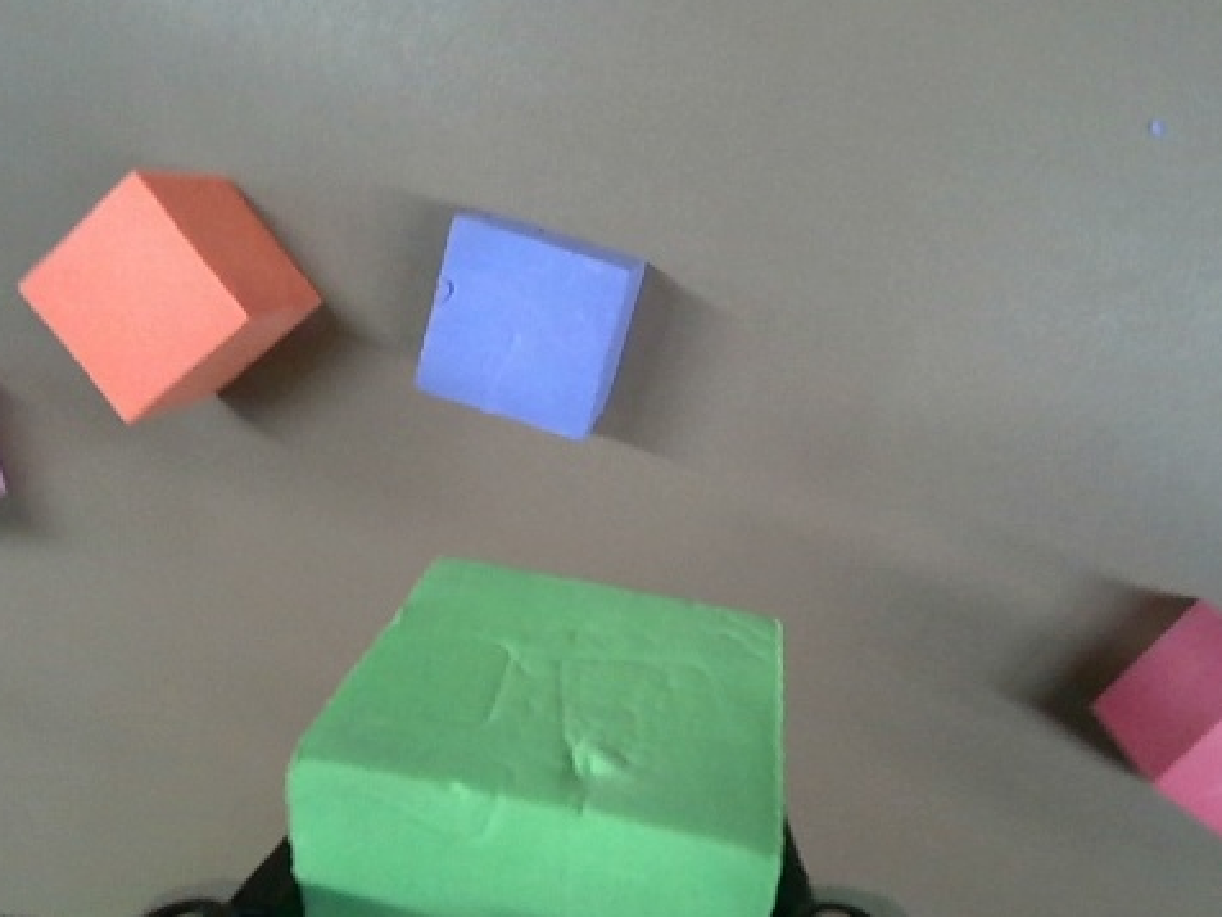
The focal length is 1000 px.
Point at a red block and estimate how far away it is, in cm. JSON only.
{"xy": [173, 288], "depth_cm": 32.9}
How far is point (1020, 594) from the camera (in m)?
0.387
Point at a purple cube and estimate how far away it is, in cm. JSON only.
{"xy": [532, 309], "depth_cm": 32.0}
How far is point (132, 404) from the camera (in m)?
0.342
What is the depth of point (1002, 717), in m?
0.402
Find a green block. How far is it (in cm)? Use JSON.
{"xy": [537, 820], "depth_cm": 11.5}
